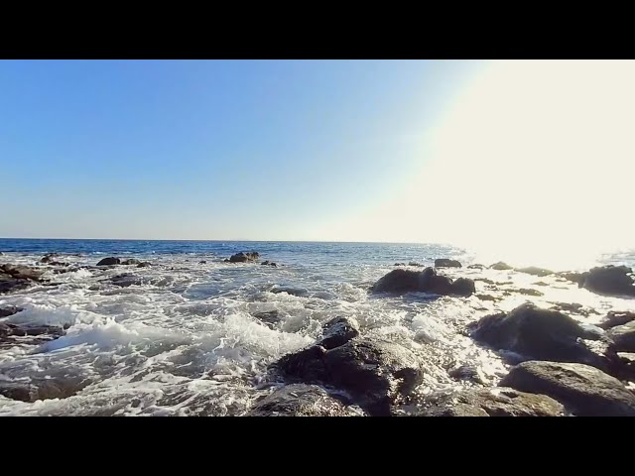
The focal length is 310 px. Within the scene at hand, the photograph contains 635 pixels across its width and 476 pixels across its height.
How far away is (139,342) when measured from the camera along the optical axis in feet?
30.8

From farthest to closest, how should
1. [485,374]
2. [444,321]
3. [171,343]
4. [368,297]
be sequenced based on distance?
[368,297]
[444,321]
[171,343]
[485,374]

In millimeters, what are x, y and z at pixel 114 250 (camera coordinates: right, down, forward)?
(-44240, 2704, 67125)

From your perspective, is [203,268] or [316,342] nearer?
[316,342]

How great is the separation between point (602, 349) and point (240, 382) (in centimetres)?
1043

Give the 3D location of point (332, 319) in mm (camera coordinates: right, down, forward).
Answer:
(601, 3199, 12031)

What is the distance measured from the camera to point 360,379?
6.66 meters

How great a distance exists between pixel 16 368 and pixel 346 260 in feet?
144

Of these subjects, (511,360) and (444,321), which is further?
(444,321)

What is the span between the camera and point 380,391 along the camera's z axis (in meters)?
6.33

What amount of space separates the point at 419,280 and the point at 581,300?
30.1 feet

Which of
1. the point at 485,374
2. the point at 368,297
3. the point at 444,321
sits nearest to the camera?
the point at 485,374

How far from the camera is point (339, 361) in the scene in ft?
23.5

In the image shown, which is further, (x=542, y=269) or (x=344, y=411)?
(x=542, y=269)

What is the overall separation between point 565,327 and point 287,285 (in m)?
15.6

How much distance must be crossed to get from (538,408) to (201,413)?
600cm

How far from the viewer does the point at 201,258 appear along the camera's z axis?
5084 cm

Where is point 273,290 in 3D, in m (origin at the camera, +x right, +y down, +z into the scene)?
(-2.81, 3.32, 19.59)

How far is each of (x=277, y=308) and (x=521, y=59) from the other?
1330 centimetres

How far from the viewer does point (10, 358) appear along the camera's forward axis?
820 cm

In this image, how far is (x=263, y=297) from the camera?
17.0 m

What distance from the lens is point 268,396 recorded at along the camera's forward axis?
619 cm

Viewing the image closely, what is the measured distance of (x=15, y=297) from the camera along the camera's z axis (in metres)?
16.0
